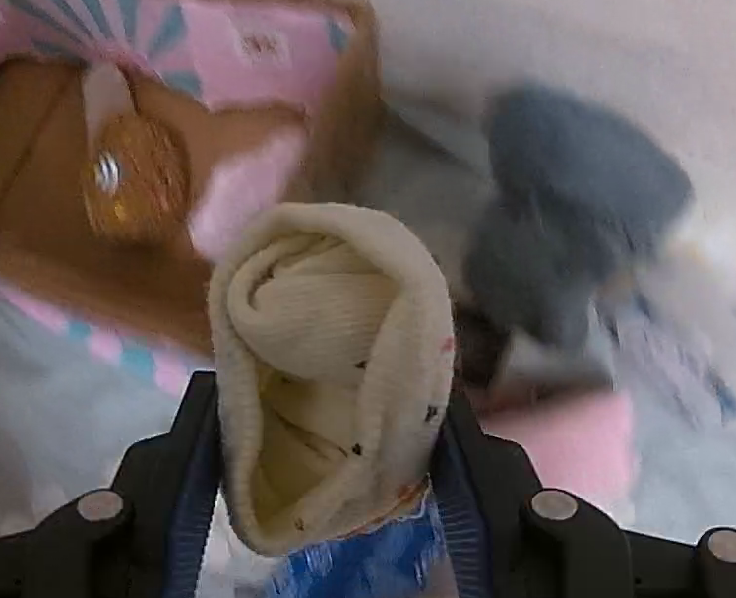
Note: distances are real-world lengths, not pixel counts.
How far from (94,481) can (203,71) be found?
0.754 ft

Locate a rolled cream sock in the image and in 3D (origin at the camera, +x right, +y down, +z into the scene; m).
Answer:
(330, 342), at (-0.006, 0.007, 0.093)

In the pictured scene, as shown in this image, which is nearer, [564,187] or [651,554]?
[651,554]

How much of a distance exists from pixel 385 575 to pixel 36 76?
1.230ft

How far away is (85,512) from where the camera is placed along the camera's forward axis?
0.235 ft

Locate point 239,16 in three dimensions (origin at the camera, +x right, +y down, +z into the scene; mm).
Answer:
(-60, -134, 261)

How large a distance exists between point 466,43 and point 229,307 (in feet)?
0.69

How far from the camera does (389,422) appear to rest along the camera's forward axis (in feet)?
0.30

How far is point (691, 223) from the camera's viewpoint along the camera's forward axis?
0.29 m

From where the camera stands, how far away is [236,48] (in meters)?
0.28

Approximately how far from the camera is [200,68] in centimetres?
30.6

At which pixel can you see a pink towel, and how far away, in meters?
(576, 440), 0.223 meters

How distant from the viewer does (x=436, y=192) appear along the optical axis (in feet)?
1.03

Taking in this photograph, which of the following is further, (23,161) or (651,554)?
(23,161)

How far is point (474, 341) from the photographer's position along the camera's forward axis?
0.27 metres

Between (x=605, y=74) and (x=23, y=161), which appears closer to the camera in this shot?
(x=605, y=74)

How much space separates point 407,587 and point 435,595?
0.63 inches

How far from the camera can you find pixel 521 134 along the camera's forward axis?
25.8 cm

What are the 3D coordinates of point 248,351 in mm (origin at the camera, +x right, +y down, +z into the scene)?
(-19, 9, 97)
